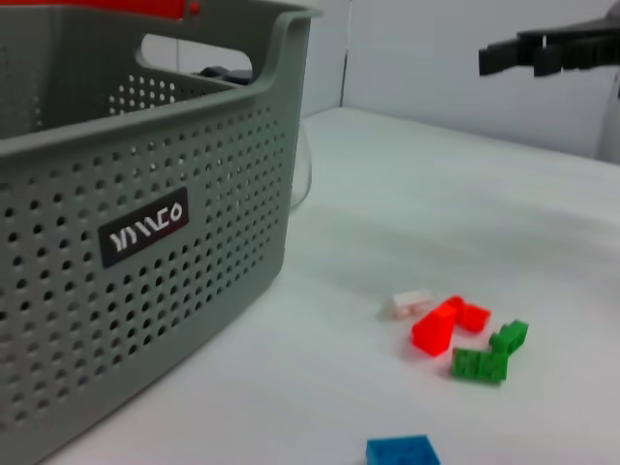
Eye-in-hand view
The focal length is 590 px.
what is distance of the blue block located at column 414, row 449 to the camera
Measure in millimetres.
Answer: 296 mm.
Does the red block located at column 431, row 333 fit in 16 mm of space side to side? (yes/no)
Answer: No.
